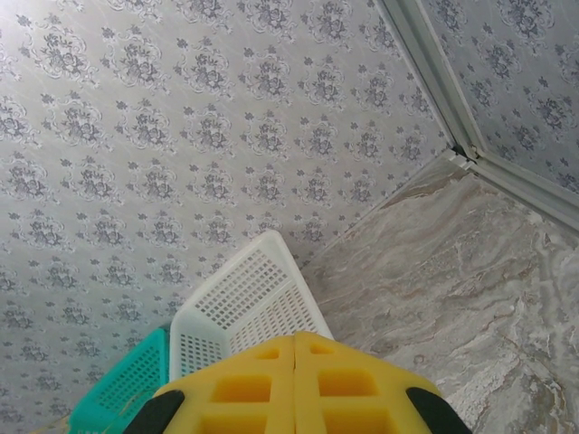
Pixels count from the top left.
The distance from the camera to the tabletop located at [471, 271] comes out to 45.7 centimetres.
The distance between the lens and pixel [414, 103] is 58.3 centimetres.
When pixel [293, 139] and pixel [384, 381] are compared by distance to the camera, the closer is pixel [384, 381].
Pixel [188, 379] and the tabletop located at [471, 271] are 46.7 centimetres apart.
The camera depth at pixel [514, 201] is 47.9 centimetres.
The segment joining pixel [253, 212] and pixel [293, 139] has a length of 14.2 centimetres.
